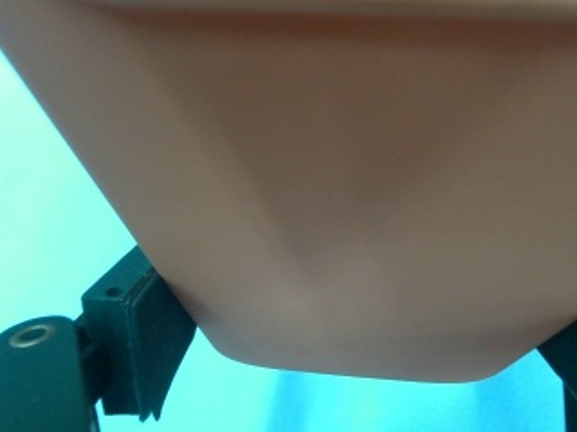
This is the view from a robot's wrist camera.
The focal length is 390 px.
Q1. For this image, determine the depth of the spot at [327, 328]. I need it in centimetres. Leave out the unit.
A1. 8.2

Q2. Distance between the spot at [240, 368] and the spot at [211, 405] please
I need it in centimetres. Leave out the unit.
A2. 1.8

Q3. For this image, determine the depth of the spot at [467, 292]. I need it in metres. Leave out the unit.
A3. 0.063

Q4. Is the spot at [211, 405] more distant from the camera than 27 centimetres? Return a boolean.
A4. false

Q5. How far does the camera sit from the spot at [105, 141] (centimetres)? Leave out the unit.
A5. 4.8

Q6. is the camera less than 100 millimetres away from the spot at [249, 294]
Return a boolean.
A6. true

